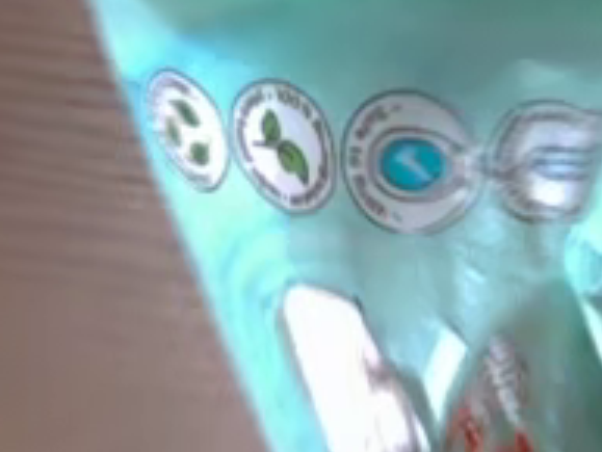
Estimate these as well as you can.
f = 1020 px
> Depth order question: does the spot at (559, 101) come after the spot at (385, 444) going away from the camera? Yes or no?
No.
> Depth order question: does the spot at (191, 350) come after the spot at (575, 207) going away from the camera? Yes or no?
Yes.
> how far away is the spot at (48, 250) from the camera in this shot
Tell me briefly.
Looks like 0.179 meters.
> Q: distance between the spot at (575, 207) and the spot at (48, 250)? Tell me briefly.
I'd say 0.102 meters.
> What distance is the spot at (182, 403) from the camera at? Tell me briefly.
Around 0.191 meters.
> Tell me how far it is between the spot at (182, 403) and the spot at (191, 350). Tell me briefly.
0.014 meters
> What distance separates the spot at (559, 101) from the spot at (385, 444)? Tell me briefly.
Straight line: 0.049 meters.
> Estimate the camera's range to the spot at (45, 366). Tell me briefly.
That's 0.197 meters.
